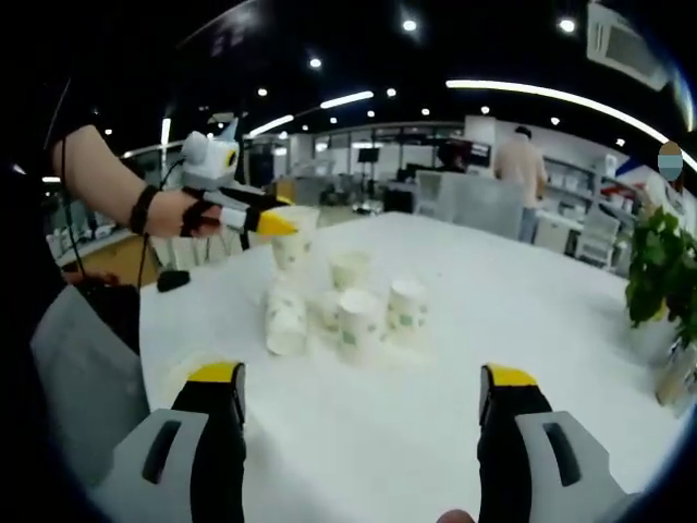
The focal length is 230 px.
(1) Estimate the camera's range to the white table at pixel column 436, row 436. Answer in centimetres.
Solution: 17.9 centimeters
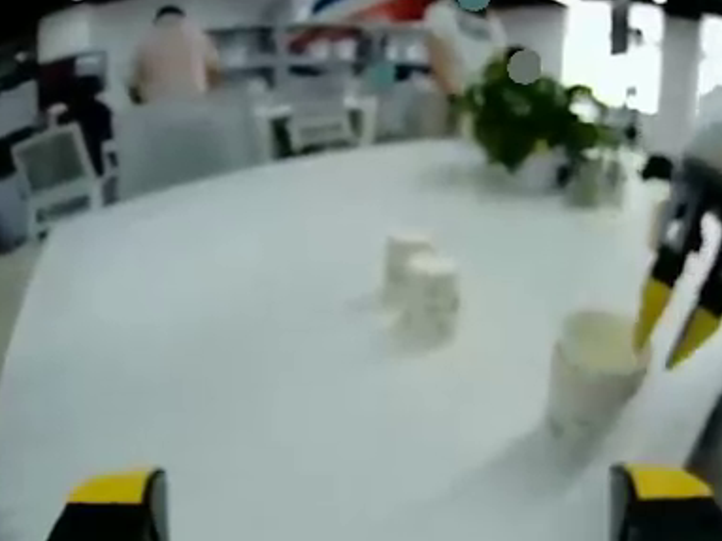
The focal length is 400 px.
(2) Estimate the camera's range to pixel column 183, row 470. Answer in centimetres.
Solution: 27.1 centimeters
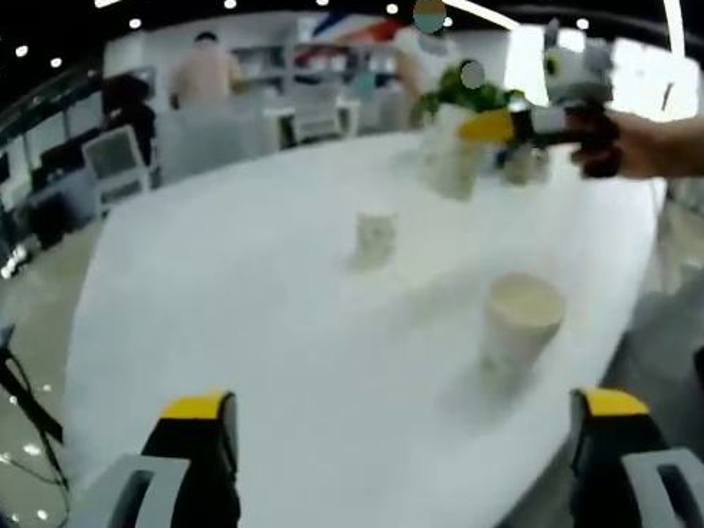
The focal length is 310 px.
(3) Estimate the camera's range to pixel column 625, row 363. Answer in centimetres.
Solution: 25.3 centimeters
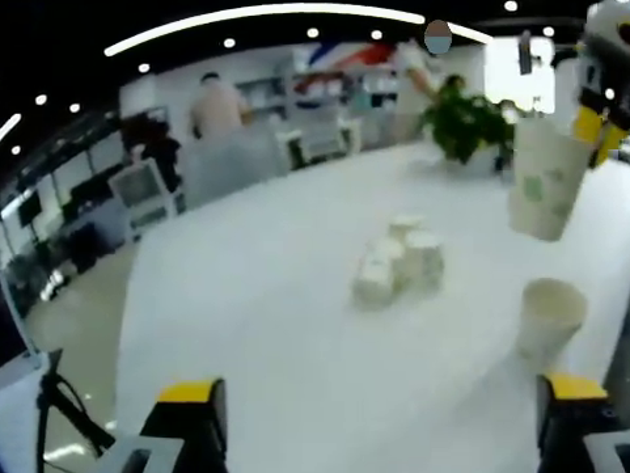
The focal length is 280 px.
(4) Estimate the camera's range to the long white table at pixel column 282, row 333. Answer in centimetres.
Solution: 36.8 centimeters
